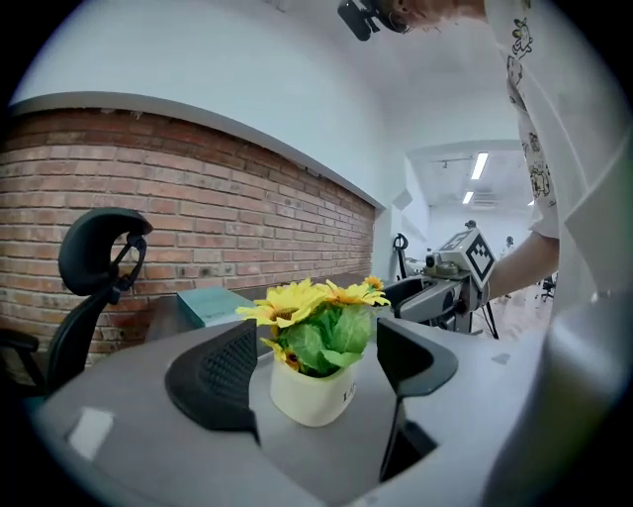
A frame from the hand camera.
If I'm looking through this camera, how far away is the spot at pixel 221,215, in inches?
Around 21 in.
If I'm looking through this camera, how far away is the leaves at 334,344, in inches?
Around 5 in.
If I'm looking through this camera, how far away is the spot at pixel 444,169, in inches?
Around 108 in.
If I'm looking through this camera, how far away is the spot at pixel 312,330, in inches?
Around 5 in.
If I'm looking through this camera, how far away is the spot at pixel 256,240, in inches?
Around 26 in.
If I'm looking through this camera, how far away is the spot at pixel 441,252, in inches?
Around 8 in.
